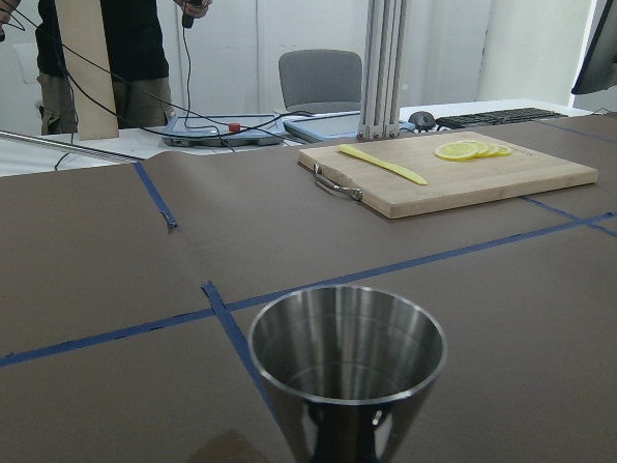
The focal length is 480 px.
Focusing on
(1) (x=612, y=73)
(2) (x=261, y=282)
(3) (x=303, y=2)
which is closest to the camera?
(2) (x=261, y=282)

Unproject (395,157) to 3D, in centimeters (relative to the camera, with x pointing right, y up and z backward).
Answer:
(11.9, 10.0, -66.0)

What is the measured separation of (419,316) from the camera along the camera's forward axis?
0.684 feet

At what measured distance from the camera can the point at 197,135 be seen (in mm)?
1128

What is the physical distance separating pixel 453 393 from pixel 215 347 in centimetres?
15.0

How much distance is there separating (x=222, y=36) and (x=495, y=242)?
234.1 cm

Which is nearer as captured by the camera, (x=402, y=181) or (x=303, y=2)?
(x=402, y=181)

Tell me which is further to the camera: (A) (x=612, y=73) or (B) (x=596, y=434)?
(A) (x=612, y=73)

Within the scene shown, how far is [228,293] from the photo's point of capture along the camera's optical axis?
0.374 m

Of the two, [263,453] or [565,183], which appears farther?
[565,183]

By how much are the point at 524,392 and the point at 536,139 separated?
0.691 m

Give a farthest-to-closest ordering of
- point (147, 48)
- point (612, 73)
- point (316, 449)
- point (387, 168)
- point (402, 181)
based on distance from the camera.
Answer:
point (147, 48)
point (612, 73)
point (387, 168)
point (402, 181)
point (316, 449)

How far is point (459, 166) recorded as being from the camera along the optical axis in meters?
0.632

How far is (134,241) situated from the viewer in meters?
0.450

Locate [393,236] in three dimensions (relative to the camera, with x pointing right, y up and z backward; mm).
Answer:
(84, -5, -475)

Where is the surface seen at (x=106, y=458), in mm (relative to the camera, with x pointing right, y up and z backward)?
(-99, -112, -234)

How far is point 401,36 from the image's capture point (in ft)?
2.476

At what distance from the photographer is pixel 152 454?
0.237 m

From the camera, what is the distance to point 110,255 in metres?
0.426

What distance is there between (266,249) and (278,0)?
242.9 cm

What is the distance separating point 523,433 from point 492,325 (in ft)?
0.323

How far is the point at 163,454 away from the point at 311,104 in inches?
84.96

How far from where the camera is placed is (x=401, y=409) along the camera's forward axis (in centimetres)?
17.1
